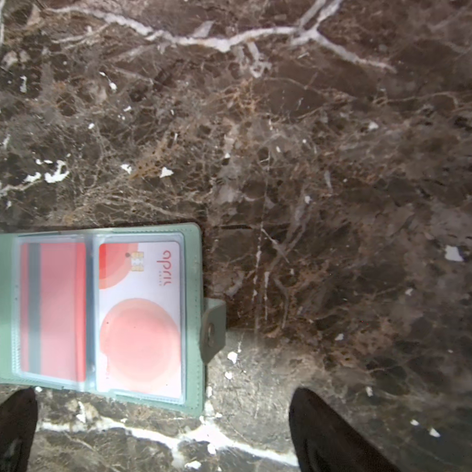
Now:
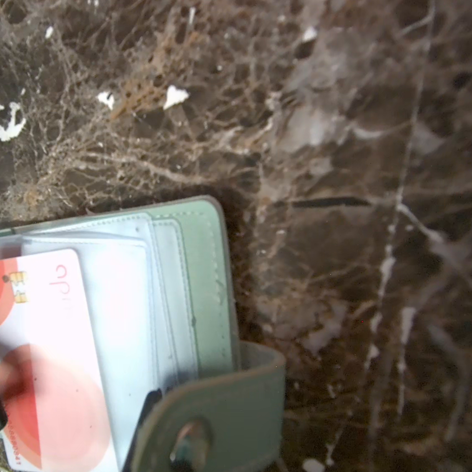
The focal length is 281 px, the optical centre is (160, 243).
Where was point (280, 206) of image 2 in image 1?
[215, 228]
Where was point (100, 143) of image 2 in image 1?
[121, 190]
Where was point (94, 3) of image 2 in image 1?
[122, 118]
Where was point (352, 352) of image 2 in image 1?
[247, 294]
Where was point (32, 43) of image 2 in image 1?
[78, 129]
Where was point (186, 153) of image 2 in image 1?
[171, 200]
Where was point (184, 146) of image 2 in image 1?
[170, 197]
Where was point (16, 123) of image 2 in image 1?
[61, 173]
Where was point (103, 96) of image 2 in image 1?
[124, 166]
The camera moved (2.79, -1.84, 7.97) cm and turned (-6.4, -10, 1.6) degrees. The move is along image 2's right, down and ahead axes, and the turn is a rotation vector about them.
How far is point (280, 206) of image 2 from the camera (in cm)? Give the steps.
Same point in image 1: (215, 228)
Lens distortion: small
Corrected for the turn = (215, 228) rotated by (6.4, 10, -1.6) degrees = (268, 192)
Shift in y = 192 - 206 = -14 px
Pixels from centre = 192 - 243 = -51 px
Depth = (focal length × move down - pixels from centre × move ahead) / shift = (281 × (-1.84) - (-51) × 7.97) / (-14) = (-517.04 - (-406.47)) / (-14) = -110.57 / (-14) = 7.9 cm
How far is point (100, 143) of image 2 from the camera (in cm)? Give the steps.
Same point in image 1: (121, 190)
Lens distortion: small, but non-square pixels can throw off triangulation
Depth ≈ 10.6 cm
